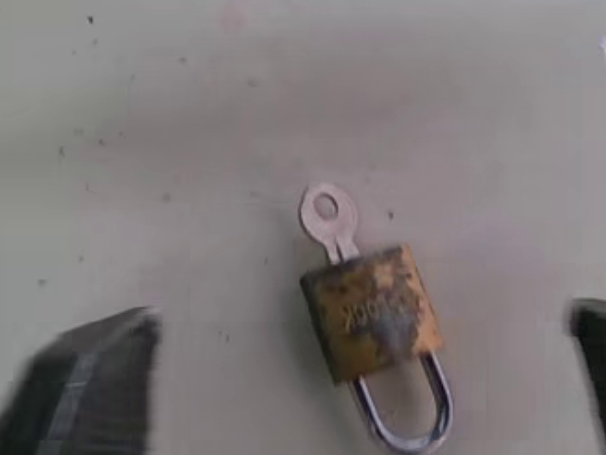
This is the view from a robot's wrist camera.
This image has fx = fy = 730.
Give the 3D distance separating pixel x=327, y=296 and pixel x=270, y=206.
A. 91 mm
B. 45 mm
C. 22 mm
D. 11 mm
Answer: C
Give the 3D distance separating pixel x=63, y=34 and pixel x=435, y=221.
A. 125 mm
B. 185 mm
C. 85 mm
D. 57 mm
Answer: C
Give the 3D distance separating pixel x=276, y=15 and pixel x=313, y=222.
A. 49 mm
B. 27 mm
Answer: A
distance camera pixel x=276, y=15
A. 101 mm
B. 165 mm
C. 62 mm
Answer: B
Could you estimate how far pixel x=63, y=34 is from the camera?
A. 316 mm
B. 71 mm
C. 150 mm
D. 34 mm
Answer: C
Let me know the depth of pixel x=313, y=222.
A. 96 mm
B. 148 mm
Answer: B
